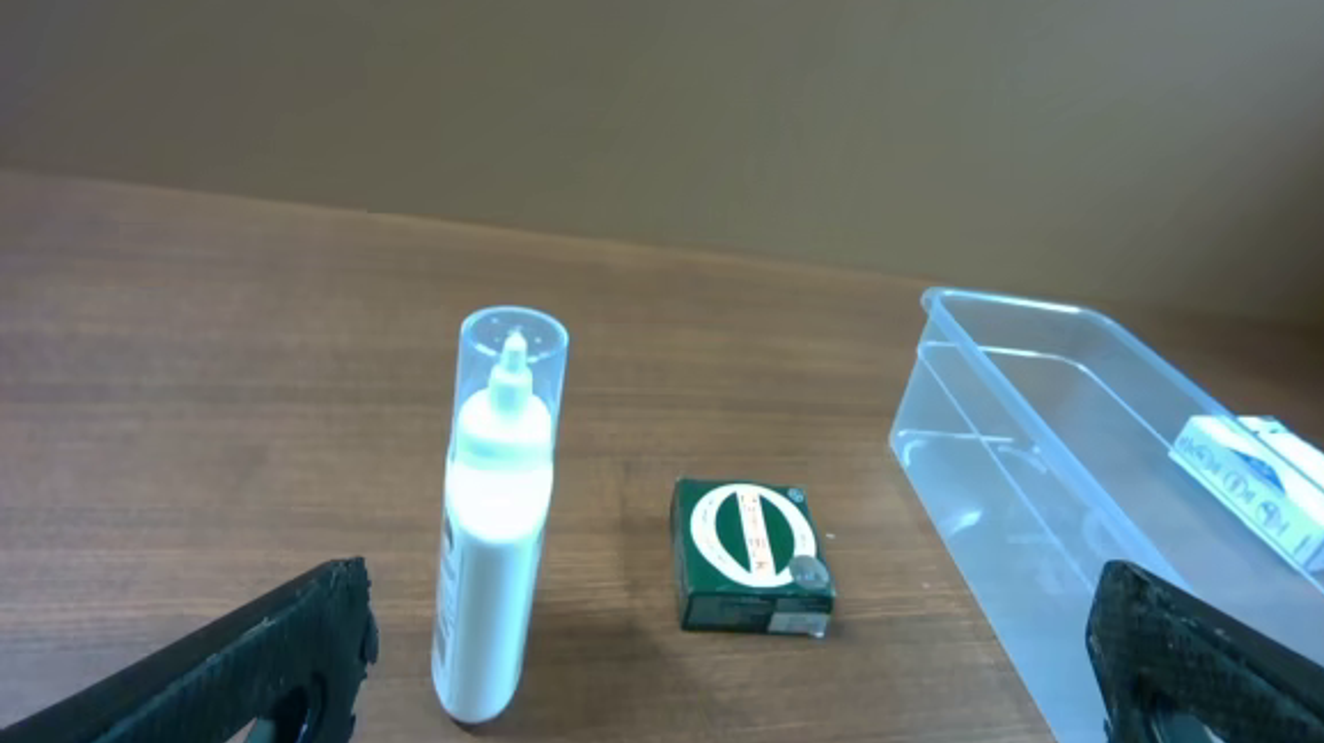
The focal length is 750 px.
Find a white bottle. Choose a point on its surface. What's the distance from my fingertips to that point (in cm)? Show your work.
Where the fingertips would meet: at (728, 597), depth ~ 9.5 cm
White bottle: at (512, 340), depth ~ 20.7 cm
Forward = object depth - fingertip depth = 20.7 - 9.5 = 11.2 cm
Right of the fingertips ~ -6.1 cm
Down from the fingertips ~ -3.2 cm
Straight-line distance = sqrt(forward**2 + right**2 + down**2) = sqrt(11.2**2 + (-6.1)**2 + (-3.2)**2) = 13.1 cm
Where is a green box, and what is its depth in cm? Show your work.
Location: (751, 576)
Edge pixels: (749, 631), (755, 482)
Size in pixels = sqrt((755 - 749)**2 + (631 - 482)**2) = 149 px
Actual size ~ 6.5 cm
Depth = focal length * actual size / size in pixels = 750 * 6.5 / 149 = 32.7 cm
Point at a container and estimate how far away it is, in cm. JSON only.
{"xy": [1079, 491], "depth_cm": 27.7}
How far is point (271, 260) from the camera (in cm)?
47.0
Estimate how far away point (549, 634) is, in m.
0.286
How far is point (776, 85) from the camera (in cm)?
57.2
